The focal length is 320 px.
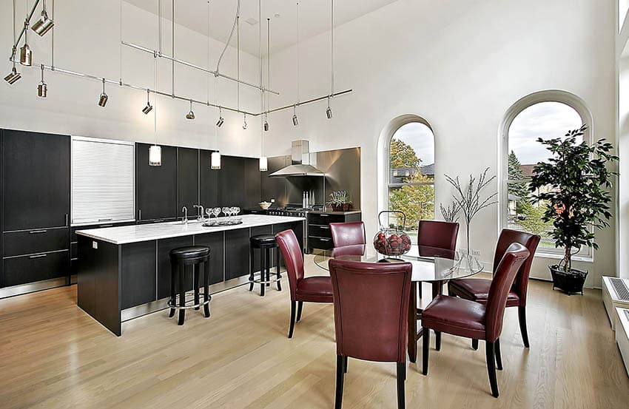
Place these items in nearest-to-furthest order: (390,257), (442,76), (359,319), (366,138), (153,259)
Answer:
(359,319) → (390,257) → (153,259) → (442,76) → (366,138)

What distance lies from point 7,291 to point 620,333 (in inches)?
258

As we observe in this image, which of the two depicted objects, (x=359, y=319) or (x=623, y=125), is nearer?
(x=359, y=319)

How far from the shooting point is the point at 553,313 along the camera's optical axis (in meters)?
3.41

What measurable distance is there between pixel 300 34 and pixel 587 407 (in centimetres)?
737

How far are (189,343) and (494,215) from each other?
4533 mm

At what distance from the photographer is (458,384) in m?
2.20

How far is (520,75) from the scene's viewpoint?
184 inches

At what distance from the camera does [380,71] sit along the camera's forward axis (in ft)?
20.1

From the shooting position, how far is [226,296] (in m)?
4.05

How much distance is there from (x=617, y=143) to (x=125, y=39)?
7.52 m

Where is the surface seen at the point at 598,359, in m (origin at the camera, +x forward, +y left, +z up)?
(2.50, -2.21, -1.21)

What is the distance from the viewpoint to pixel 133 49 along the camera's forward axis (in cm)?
581

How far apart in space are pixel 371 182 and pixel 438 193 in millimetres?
1334

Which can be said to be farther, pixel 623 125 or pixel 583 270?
pixel 583 270

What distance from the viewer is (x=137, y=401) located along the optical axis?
204 cm

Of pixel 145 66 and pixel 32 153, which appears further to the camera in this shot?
pixel 145 66

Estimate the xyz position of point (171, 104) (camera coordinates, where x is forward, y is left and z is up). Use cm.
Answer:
(645, 287, 200)

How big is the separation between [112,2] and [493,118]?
6.60 metres

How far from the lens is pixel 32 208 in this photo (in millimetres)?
4254

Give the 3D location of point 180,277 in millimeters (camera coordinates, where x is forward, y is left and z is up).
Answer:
(3236, 1344, -737)

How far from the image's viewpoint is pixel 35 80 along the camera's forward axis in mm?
4723

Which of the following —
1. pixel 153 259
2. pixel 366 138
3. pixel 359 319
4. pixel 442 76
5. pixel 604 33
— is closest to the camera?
pixel 359 319
